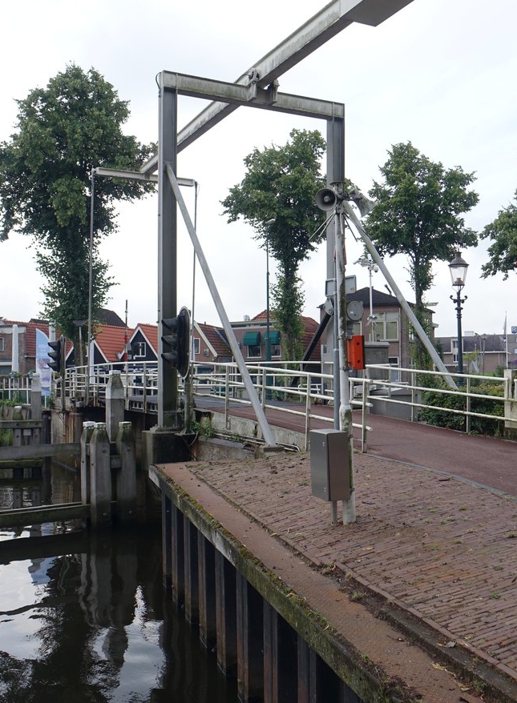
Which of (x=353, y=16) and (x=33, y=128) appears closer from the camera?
(x=353, y=16)

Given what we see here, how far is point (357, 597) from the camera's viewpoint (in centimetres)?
480

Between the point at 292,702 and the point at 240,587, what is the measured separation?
115cm

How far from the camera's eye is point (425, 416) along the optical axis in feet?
45.4

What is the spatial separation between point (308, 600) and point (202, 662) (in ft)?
11.8

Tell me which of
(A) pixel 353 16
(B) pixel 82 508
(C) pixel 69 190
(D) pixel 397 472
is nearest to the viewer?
(A) pixel 353 16

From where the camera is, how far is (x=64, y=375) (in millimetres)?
22264

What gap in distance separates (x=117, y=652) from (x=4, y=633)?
179 centimetres

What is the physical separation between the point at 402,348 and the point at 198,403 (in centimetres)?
2403

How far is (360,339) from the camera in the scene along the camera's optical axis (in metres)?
6.34

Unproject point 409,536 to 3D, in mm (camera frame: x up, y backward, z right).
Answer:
(-1563, -5978, 1275)

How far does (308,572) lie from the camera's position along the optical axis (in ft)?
17.8

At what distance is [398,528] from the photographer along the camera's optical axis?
244 inches

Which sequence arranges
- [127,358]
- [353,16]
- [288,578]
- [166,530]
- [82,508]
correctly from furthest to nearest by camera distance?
[127,358], [82,508], [166,530], [353,16], [288,578]

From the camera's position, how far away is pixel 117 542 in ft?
43.5

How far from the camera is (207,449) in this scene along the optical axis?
1285 centimetres

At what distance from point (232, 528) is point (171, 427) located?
22.6 feet

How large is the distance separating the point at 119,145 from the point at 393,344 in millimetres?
21109

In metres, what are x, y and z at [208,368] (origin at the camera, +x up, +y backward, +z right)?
(-1.05, -43.13, -3.07)

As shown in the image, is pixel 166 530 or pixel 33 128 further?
pixel 33 128

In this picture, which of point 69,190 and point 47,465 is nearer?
point 47,465

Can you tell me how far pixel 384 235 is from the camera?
2899cm

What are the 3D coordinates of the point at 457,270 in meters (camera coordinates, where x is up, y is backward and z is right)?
(1.83, -15.90, 4.47)
